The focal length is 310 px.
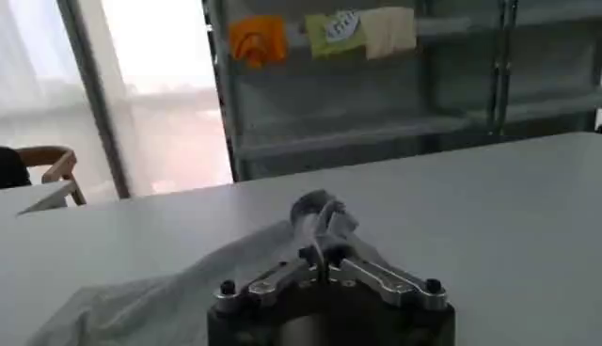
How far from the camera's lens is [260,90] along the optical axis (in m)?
1.429

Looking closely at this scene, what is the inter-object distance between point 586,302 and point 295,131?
1.124 metres

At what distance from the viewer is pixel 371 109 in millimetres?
1533

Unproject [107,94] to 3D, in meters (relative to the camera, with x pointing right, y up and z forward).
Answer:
(-0.986, 0.418, 1.563)

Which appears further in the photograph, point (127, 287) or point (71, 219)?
point (71, 219)

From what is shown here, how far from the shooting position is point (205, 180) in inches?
68.14

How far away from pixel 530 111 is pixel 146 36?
1753 millimetres

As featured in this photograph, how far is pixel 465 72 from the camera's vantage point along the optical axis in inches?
50.47

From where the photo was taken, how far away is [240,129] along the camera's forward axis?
145.4 cm

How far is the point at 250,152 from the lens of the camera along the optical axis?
3.667 feet

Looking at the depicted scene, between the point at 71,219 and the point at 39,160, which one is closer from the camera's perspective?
the point at 71,219

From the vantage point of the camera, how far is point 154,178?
1.710m

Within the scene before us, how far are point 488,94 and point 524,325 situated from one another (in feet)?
4.077

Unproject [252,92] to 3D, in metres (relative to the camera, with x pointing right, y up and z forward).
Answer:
(-0.227, 0.388, 1.427)

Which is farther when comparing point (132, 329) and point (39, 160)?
point (39, 160)

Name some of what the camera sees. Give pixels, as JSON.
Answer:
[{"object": "pinched cloth", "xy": [320, 214]}]

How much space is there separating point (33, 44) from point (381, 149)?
174.8 cm

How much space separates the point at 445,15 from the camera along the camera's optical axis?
50.69 inches
